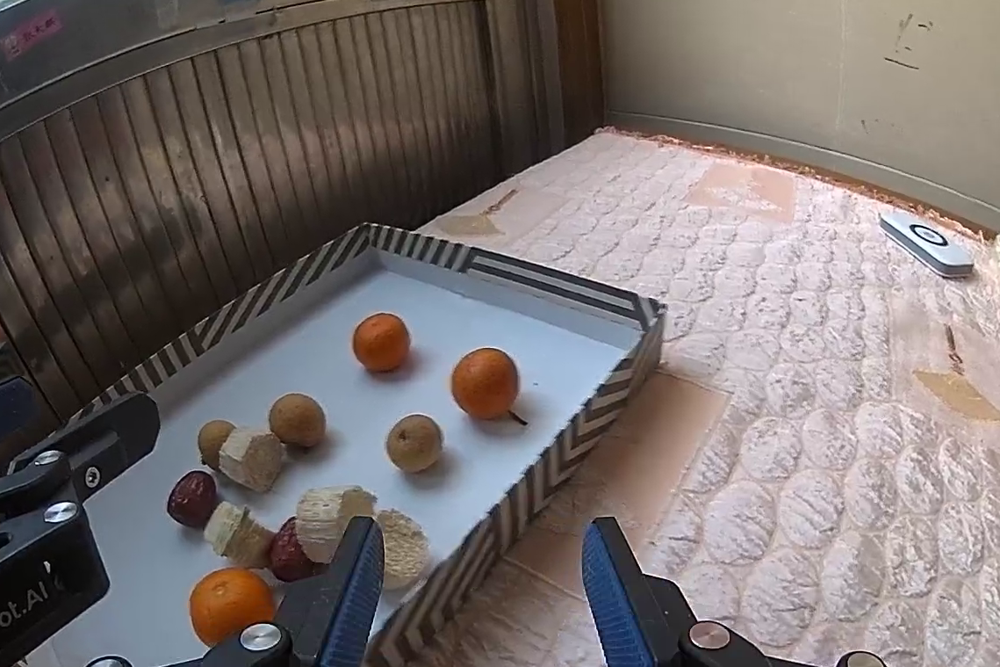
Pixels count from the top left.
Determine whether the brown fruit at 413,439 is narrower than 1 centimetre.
No
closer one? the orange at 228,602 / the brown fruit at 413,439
The orange
